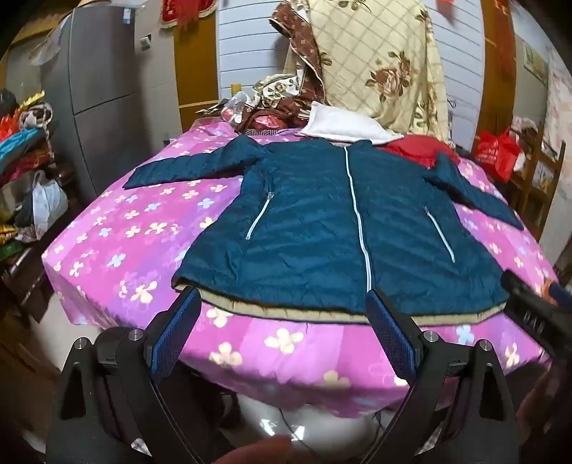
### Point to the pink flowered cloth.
(136, 228)

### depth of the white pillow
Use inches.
around 35.2 in

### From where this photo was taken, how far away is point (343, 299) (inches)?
around 9.5 in

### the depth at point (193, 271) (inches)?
around 10.6 in

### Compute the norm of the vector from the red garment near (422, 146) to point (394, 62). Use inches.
around 21.5 in

